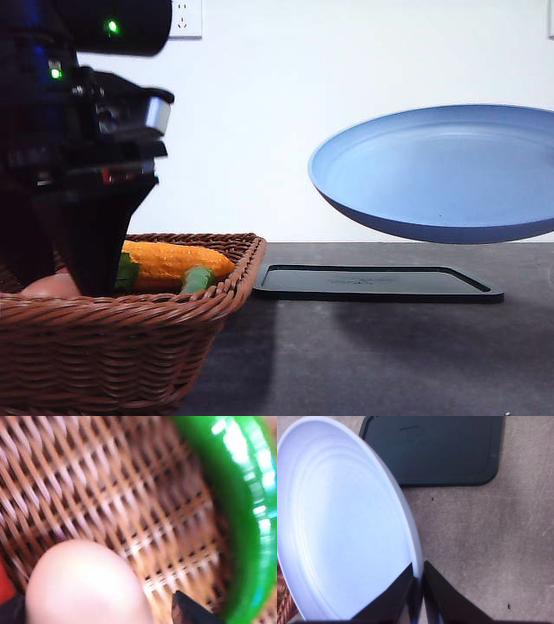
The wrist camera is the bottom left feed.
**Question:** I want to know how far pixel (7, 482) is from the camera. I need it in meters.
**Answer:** approx. 0.138 meters

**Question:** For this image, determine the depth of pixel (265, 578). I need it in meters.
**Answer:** approx. 0.141 meters

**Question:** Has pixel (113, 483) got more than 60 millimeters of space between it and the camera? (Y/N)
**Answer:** Y

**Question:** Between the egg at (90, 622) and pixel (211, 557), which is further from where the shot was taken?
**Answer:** pixel (211, 557)

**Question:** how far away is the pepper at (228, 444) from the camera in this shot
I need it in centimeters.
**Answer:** approx. 12.2 centimeters

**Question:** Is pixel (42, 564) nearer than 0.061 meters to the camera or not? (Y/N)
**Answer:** N

